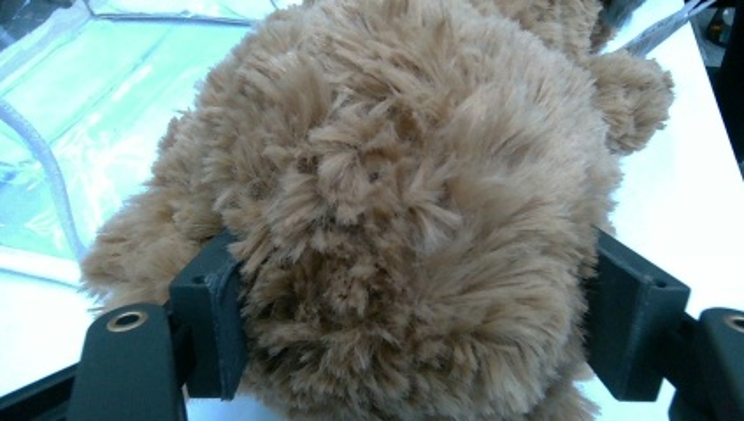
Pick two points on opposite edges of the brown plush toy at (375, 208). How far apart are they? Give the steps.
True size ≈ 12.0 cm
Edges: (125, 207), (608, 210)
Apparent size = √((608 - 125)² + (210 - 207)²) = 483 px
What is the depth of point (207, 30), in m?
0.318
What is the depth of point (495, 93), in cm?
7.5
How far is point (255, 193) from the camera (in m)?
0.076
